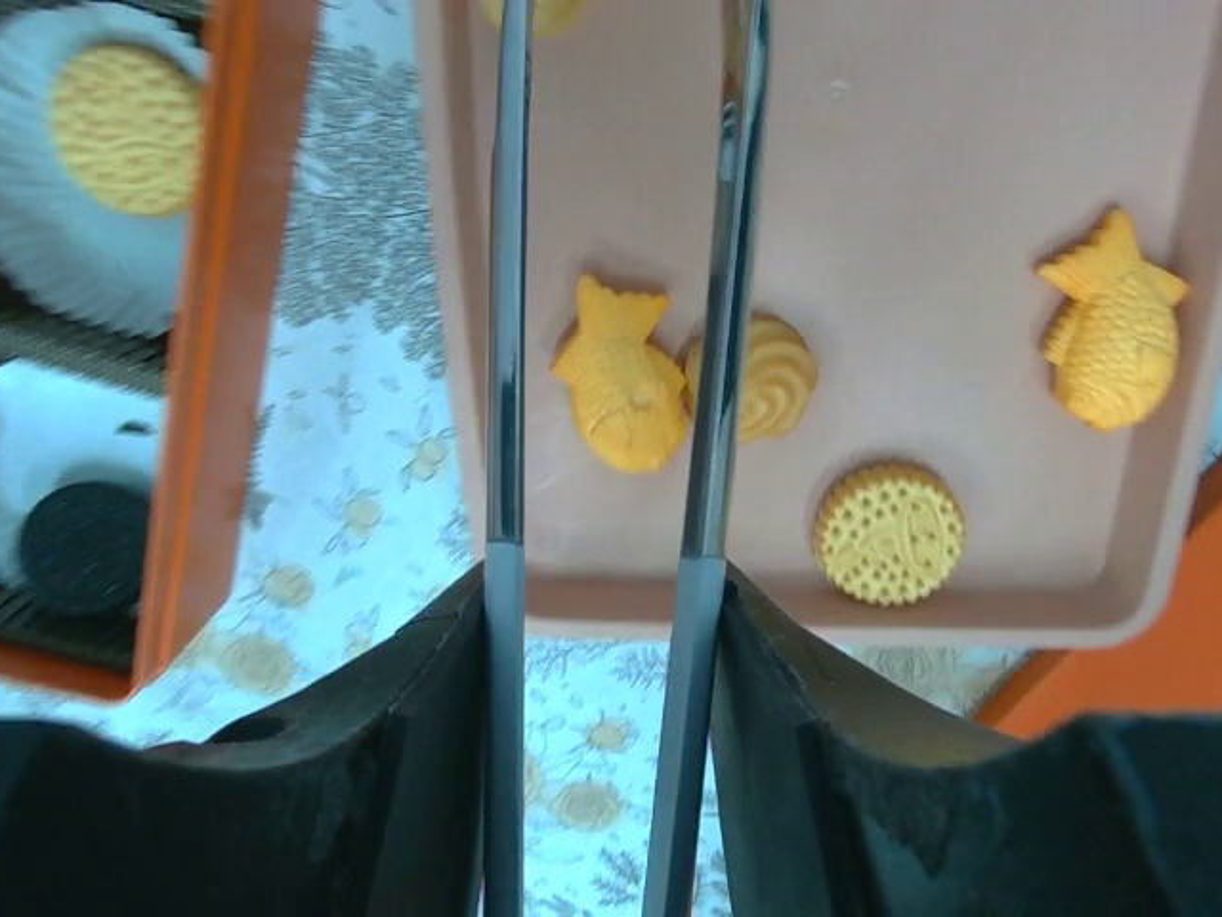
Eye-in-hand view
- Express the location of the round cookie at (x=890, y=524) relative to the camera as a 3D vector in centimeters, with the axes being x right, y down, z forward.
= 9.1, 1.8, 26.7
